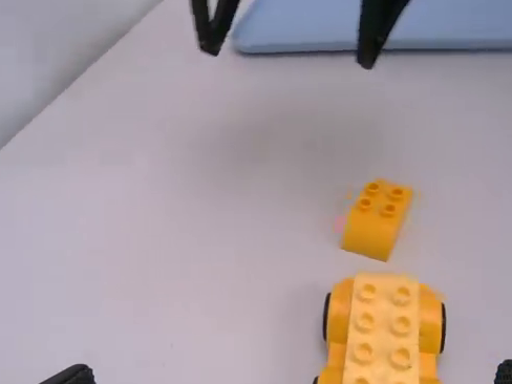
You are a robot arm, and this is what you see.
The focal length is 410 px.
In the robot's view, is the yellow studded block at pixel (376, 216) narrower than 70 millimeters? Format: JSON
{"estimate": true}

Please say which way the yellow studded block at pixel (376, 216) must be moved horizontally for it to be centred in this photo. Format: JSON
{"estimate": "left"}

